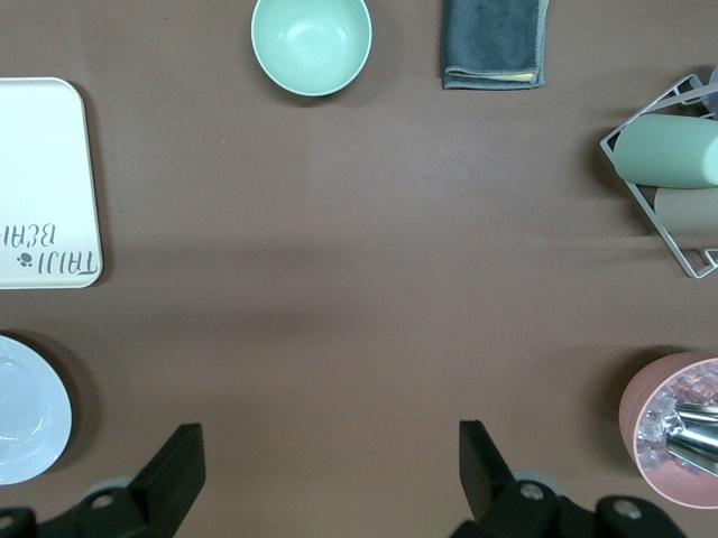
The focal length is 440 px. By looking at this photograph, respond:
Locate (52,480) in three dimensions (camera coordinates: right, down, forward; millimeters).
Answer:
(-455, 308, 632)

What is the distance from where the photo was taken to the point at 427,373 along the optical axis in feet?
1.961

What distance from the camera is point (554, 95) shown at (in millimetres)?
535

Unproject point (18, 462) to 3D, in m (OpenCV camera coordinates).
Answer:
(-0.477, 0.267, 0.599)

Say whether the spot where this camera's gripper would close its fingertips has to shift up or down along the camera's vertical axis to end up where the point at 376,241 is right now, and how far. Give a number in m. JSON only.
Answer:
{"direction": "up", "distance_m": 0.098}

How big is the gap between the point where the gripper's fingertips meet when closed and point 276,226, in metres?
0.432

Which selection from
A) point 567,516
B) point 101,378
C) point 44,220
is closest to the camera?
point 567,516

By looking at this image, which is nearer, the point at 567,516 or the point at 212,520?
the point at 567,516

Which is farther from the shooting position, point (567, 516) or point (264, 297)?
point (264, 297)

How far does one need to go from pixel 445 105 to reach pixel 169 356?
1.628ft

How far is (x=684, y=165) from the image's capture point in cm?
42.3

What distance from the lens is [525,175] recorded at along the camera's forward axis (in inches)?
21.74

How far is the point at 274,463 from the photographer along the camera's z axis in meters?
0.622

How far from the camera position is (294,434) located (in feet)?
2.017

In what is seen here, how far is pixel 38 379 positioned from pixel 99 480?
17.6cm

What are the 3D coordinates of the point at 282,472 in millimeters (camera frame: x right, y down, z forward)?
(-115, 292, 625)

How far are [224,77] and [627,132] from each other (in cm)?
47.7

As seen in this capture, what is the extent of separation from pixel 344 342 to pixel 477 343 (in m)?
0.180

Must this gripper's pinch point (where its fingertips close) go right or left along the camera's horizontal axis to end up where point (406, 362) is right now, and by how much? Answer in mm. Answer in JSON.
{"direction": "right", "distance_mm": 72}

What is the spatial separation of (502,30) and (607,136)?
0.605 ft

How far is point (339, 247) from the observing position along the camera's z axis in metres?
0.570

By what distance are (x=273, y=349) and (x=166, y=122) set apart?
1.065 ft

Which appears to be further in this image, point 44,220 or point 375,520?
point 375,520

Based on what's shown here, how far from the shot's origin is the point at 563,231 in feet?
1.848

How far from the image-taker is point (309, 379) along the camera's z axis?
60.1 centimetres

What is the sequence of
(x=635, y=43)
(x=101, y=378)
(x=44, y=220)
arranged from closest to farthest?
(x=635, y=43) → (x=44, y=220) → (x=101, y=378)

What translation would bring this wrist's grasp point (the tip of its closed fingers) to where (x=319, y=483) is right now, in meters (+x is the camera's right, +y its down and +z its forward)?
(-0.051, 0.250, 0.463)
